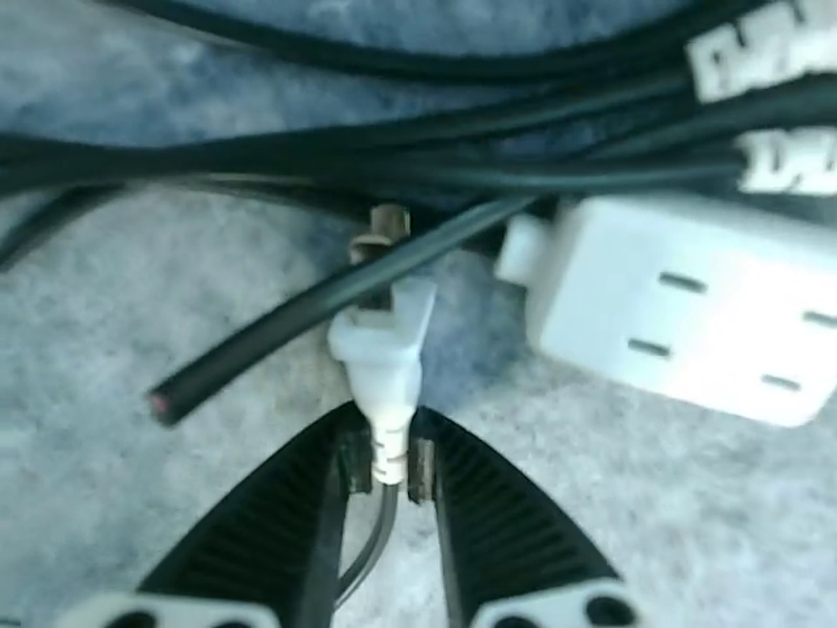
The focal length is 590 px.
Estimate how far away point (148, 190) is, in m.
0.11
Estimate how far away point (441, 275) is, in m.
0.12
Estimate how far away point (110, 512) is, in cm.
14.6
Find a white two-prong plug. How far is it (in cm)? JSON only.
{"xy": [381, 346], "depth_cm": 10.0}
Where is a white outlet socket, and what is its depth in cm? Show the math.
Location: (680, 306)
Edge pixels: (651, 392), (697, 197)
Size in the image = √((697 − 651)² + (392 − 197)²) = 200 px
Actual size ≈ 3.3 cm
Depth = focal length × actual size ÷ size in the image = 590 × 3.3 ÷ 200 = 9.7 cm
